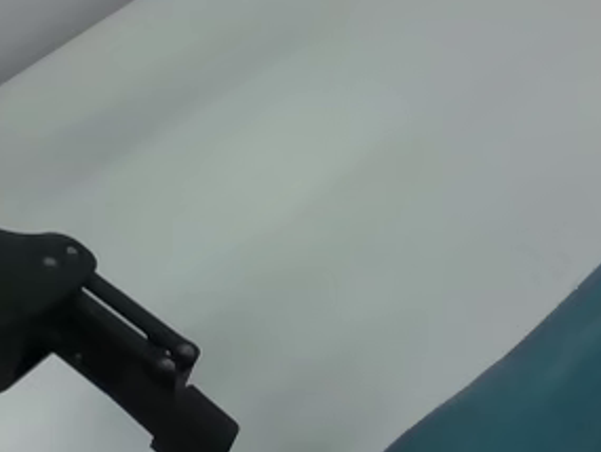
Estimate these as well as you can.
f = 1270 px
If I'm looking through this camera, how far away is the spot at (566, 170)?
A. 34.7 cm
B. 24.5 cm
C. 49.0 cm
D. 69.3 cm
C.

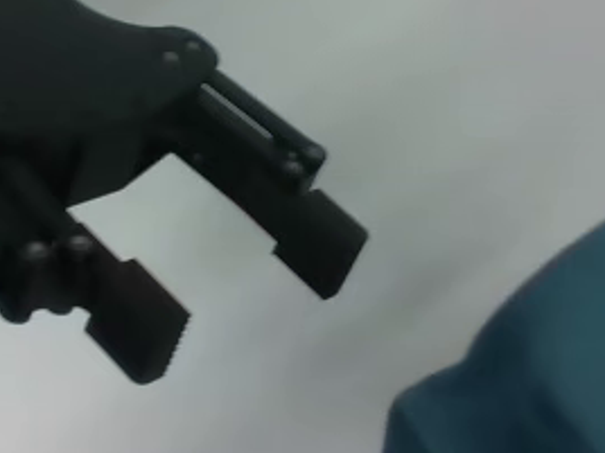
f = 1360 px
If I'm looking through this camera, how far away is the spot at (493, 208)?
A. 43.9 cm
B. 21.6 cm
A.

